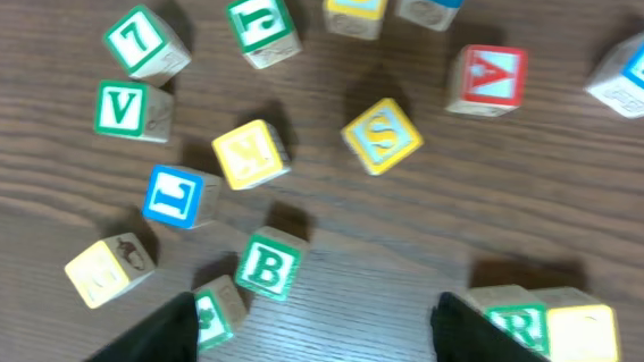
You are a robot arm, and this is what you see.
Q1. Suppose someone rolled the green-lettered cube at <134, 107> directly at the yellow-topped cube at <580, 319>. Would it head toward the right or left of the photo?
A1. Right

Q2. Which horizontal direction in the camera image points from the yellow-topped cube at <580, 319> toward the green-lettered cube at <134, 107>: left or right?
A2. Left

